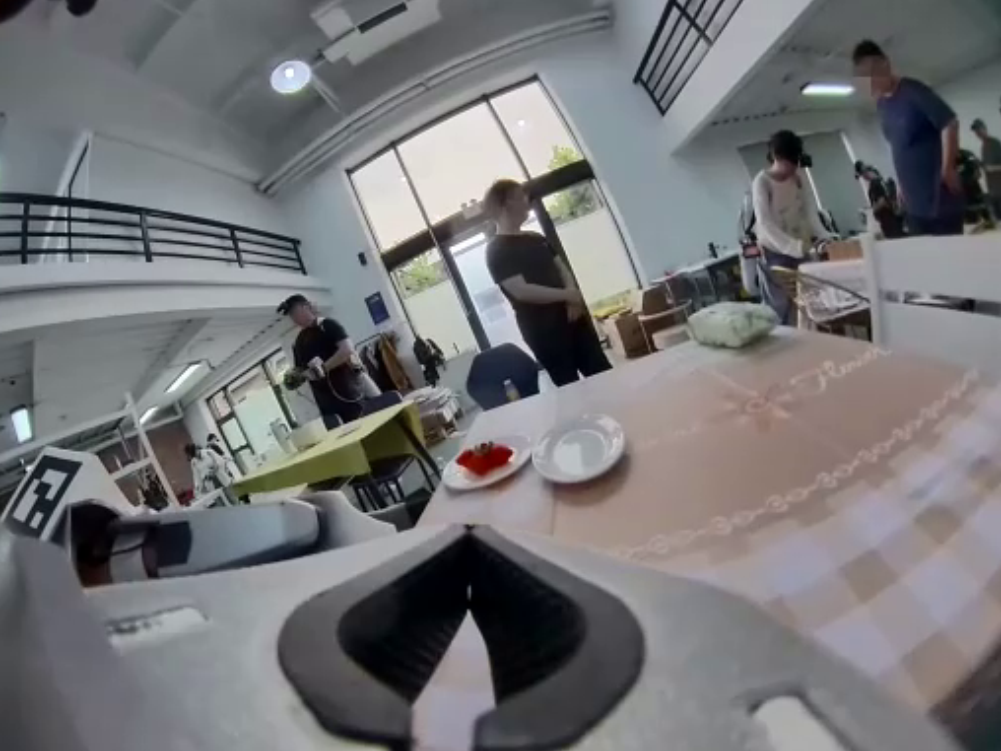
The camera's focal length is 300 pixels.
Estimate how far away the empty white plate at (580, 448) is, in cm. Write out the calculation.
True size ≈ 11.8 cm
Edges: (535, 465), (623, 436)
Size in the image = √((623 − 535)² + (465 − 436)²) = 93 px
Distance from the camera = focal length × true size ÷ size in the image = 300 × 11.8 ÷ 93 = 38.1 cm
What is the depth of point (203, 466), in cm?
334.5
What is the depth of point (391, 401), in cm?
190.3
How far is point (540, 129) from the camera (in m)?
3.784
